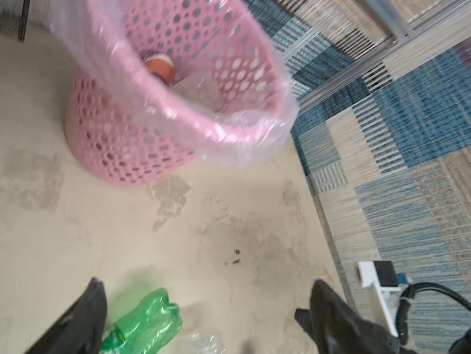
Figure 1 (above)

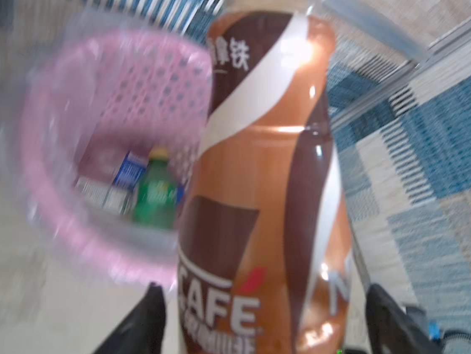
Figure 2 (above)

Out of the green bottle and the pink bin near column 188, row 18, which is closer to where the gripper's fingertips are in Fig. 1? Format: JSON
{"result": "green bottle"}

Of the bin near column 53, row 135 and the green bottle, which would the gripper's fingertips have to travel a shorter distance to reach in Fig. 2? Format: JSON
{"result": "bin"}

